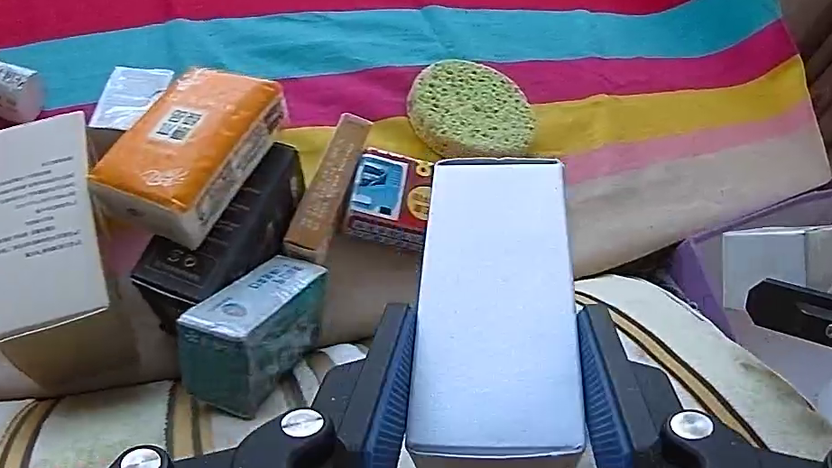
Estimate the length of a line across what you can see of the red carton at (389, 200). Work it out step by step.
Actual span: about 4.1 cm
Opposite edges: (381, 242), (400, 154)
Span in the image = sqrt((400 - 381)^2 + (242 - 154)^2) = 90 px
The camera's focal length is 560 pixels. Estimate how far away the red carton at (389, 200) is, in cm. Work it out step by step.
Distance from the camera = focal length * actual span / span in the image = 560 * 4.1 / 90 = 25.5 cm
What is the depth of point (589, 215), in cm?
31.7
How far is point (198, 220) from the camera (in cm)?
16.9
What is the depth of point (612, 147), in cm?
36.3
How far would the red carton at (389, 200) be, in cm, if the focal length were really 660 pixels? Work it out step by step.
Distance from the camera = focal length * actual span / span in the image = 660 * 4.1 / 90 = 30.1 cm
